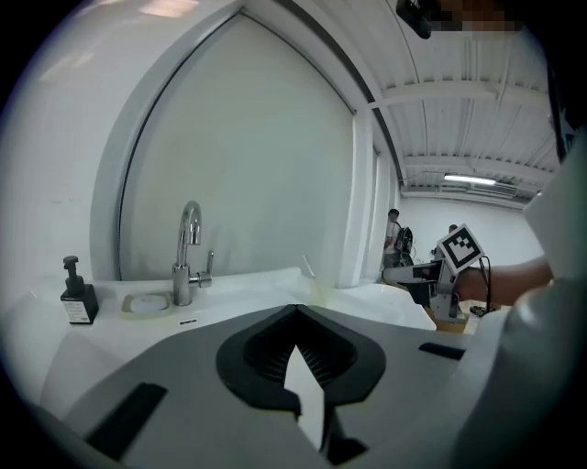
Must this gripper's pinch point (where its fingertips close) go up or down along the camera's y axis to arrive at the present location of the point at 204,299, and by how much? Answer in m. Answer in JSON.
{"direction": "down", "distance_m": 0.135}

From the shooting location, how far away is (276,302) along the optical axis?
439mm

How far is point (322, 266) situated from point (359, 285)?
0.65 meters

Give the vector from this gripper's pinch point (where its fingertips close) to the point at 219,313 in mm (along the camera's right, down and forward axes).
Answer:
(-210, 163, 211)

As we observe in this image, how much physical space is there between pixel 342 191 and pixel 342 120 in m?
0.84

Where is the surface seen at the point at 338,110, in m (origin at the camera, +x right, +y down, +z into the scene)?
(0.484, -1.340, 1.145)

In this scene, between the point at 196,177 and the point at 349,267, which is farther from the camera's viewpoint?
the point at 349,267

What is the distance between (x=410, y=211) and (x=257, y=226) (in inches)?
180.53

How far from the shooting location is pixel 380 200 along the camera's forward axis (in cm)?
212.6

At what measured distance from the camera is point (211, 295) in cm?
36.8

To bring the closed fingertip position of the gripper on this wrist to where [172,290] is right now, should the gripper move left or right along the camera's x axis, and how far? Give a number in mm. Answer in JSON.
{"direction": "left", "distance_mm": 337}

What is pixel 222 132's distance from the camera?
1.591ft

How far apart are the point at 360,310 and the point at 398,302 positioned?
1.20 meters

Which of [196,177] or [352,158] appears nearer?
[196,177]

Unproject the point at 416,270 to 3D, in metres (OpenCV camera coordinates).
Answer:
(0.224, 0.066, 0.199)

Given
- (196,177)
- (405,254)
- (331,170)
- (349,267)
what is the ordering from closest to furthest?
(196,177)
(331,170)
(349,267)
(405,254)

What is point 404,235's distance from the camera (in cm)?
209.4

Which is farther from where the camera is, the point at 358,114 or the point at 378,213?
the point at 378,213

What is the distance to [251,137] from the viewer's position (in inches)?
22.95

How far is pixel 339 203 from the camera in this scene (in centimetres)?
122.1

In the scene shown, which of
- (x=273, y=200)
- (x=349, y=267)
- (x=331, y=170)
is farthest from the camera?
(x=349, y=267)

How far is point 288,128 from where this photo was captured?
0.73m

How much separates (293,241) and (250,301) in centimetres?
50.2

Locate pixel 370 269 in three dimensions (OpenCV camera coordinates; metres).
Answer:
(1.271, 0.584, 2.098)

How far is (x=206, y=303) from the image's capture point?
32.5 cm

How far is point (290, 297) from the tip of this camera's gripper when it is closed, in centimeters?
40.7

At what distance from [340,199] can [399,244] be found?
1.81 metres
